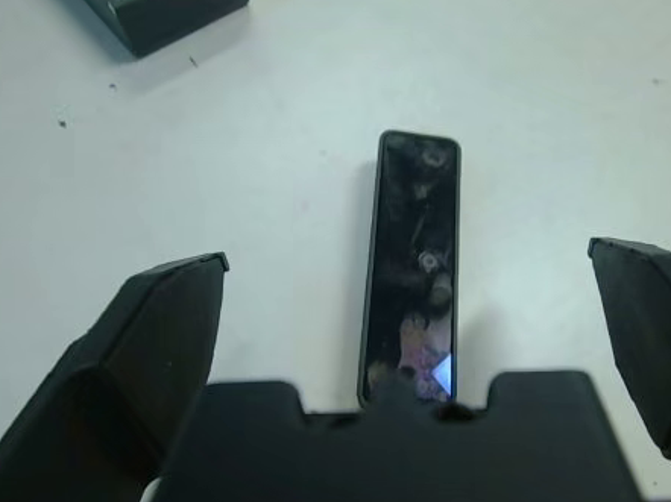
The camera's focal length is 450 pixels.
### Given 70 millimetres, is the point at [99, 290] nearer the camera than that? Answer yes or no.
no

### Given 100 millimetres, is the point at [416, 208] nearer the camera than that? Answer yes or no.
no

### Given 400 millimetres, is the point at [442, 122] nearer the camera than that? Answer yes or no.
yes

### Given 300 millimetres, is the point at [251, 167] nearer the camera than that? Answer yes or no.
yes

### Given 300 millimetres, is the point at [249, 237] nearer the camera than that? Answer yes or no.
yes

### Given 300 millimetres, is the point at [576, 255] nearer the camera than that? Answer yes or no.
yes

